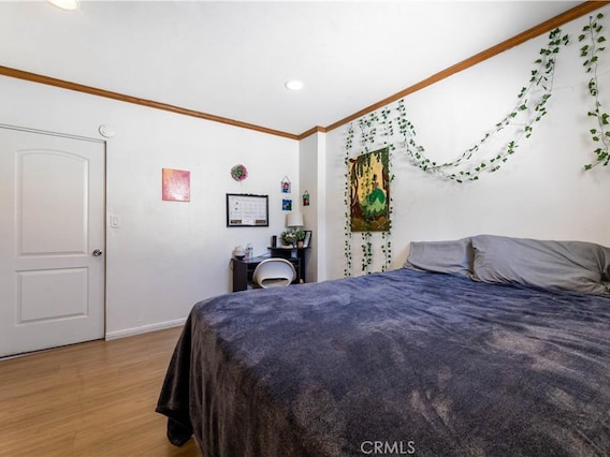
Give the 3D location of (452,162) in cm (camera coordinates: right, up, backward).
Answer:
(132, 59, -236)

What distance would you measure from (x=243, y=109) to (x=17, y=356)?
10.7ft

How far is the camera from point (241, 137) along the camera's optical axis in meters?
3.72

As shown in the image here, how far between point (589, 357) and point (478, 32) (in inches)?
87.1

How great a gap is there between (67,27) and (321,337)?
8.95ft

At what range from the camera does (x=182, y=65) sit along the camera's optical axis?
2.44 metres

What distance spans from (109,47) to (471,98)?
298 centimetres

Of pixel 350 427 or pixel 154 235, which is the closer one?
pixel 350 427

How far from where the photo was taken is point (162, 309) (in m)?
3.21

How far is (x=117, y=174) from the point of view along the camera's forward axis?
2.98 meters

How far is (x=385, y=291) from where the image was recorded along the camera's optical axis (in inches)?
66.3

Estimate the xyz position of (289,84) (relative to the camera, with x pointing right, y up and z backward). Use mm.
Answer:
(-148, 1430, -2695)

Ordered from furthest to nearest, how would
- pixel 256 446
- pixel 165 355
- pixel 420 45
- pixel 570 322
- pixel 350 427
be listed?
1. pixel 165 355
2. pixel 420 45
3. pixel 570 322
4. pixel 256 446
5. pixel 350 427

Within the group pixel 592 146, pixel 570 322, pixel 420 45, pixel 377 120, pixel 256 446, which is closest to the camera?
pixel 256 446

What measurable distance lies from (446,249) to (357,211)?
1.27 metres

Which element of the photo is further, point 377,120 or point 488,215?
point 377,120

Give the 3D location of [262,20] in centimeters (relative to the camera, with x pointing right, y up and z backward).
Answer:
(-29, 144, -189)

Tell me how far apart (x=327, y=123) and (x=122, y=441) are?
11.9ft

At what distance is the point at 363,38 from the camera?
6.62 feet

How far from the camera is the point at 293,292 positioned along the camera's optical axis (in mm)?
1615

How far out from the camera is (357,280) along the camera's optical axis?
2.00 m

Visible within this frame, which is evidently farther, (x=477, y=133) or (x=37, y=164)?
(x=37, y=164)

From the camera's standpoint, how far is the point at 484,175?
2.14 meters
